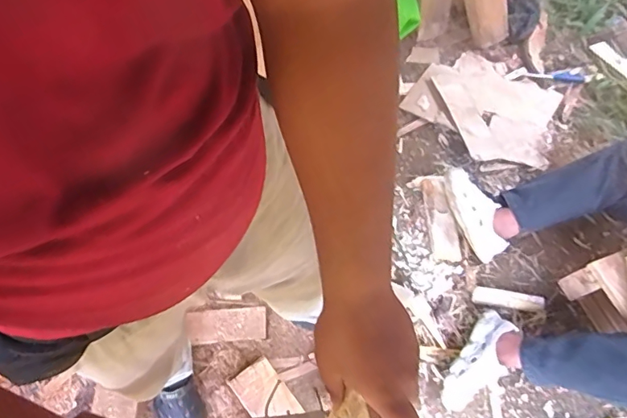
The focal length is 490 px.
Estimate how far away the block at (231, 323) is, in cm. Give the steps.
Endpoints: (187, 328), (266, 322)
Physical size ≈ 21.8 cm
Size in the image = √((266 − 187)² + (328 − 322)²) = 79 px
Distance = focal length × physical size / size in the image = 490 × 21.8 / 79 = 135.2 cm
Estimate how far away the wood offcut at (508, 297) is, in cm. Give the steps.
Endpoints: (471, 294), (545, 305)
Physical size ≈ 20.9 cm
Size in the image = √((545 − 471)² + (305 − 294)²) = 75 px
Distance = focal length × physical size / size in the image = 490 × 20.9 / 75 = 136.5 cm
